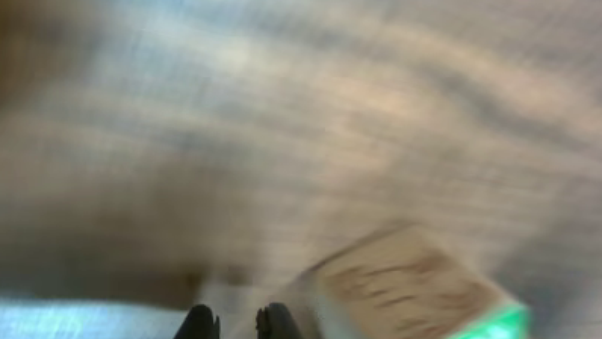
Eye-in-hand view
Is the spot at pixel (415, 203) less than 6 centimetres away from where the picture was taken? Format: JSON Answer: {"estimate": false}
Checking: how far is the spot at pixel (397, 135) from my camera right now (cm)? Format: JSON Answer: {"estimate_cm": 10.6}
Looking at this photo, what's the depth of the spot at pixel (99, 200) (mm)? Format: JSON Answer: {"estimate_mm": 81}
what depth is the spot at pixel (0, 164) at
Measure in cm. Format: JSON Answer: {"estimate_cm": 7.0}
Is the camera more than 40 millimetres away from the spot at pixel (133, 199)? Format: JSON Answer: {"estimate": true}
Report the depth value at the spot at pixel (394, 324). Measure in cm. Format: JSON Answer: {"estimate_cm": 9.8}
